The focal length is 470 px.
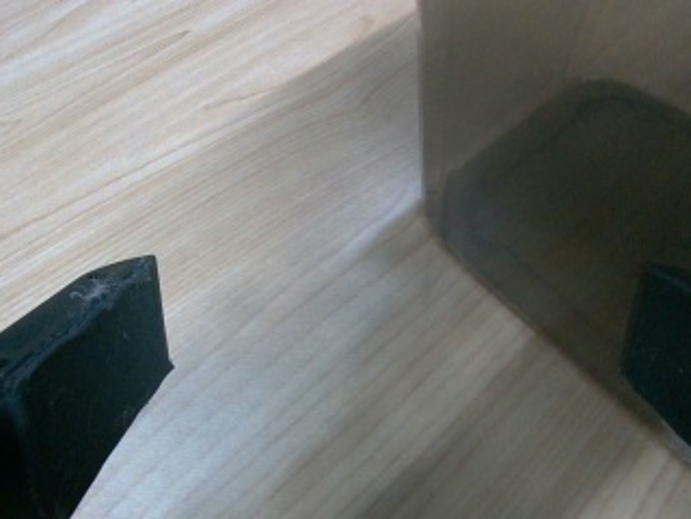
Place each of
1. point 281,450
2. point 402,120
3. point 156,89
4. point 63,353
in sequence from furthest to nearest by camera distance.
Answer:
1. point 156,89
2. point 402,120
3. point 281,450
4. point 63,353

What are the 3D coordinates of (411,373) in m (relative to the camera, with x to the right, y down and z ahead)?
(0.021, 0.036, 0.148)

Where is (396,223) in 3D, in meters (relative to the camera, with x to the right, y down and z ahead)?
(0.019, -0.013, 0.177)

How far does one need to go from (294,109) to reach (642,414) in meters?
0.175

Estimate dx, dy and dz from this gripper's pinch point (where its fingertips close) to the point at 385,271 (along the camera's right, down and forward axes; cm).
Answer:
(0.4, -0.3, 5.4)

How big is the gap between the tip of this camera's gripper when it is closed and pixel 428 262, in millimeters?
58

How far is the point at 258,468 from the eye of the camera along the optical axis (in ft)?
0.448

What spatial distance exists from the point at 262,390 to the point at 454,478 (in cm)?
6.3

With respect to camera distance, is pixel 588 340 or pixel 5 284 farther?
pixel 5 284

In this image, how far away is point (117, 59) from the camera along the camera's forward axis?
9.37 inches

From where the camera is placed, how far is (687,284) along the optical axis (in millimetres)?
74

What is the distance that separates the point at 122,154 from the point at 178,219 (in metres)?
0.048

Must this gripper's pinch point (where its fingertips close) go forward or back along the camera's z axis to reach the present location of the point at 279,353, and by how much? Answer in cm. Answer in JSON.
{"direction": "forward", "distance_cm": 4.0}

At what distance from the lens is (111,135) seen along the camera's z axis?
210mm

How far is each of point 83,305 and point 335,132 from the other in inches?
5.99

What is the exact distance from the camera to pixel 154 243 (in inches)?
7.05

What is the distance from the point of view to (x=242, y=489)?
134mm

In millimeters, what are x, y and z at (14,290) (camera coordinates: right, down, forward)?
(-122, 11, 172)

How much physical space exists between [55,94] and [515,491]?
25.7cm

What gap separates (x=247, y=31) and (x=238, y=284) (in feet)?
0.488

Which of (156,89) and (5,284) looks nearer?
(5,284)

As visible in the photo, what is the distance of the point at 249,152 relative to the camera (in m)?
0.200

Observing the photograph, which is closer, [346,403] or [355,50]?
[346,403]

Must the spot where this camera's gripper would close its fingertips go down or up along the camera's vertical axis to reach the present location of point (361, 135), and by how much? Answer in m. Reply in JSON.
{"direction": "up", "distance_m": 0.061}

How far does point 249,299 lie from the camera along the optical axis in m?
0.165

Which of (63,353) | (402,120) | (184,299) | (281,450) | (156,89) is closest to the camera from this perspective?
(63,353)

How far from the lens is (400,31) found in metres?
0.236
